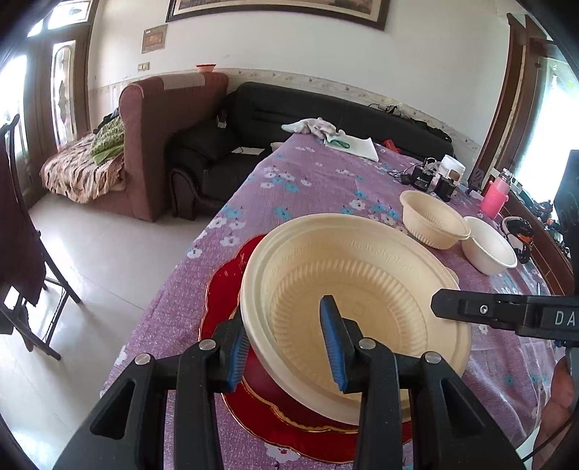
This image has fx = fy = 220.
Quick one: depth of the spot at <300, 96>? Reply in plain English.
Approximately 135.6 centimeters.
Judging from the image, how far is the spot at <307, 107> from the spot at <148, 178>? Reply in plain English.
116.1 centimeters
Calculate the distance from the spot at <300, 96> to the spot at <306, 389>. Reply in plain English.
About 170.4 centimeters apart.
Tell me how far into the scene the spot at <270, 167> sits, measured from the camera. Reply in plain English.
It's about 39.1 centimeters away.
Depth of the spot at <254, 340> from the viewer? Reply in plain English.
Close to 8.7 centimeters.
